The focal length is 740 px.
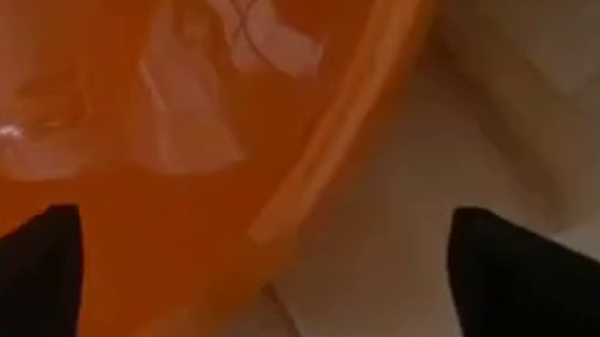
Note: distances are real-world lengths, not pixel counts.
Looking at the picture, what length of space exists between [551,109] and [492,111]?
0.55 inches

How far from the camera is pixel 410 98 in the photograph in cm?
20.7

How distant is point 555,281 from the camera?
0.083 meters

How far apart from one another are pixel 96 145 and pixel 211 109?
1.58 inches

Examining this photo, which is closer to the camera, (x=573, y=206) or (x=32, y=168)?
(x=573, y=206)

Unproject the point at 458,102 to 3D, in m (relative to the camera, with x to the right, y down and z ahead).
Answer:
(0.041, -0.018, 0.200)

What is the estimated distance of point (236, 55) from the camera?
0.716 ft

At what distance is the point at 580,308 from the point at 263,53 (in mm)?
149

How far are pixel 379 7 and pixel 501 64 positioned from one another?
0.095 m

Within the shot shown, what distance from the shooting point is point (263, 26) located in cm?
21.5

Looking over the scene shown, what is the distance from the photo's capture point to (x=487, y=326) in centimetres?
9.8

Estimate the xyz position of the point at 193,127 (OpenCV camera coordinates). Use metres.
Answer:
(-0.033, -0.012, 0.221)

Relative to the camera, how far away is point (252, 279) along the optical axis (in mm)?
119

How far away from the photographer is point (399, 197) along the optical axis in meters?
0.205

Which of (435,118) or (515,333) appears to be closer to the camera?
(515,333)

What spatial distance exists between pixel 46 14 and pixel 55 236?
166 mm

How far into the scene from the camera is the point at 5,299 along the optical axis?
2.80 inches

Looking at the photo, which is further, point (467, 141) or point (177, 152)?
point (177, 152)

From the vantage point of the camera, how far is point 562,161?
0.188 m

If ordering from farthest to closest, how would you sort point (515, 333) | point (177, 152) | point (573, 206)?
point (177, 152) → point (573, 206) → point (515, 333)

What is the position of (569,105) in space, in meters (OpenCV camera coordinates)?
(0.064, -0.016, 0.188)

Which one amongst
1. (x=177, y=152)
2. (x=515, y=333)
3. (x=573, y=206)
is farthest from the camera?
(x=177, y=152)

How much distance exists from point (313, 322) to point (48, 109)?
0.347 feet
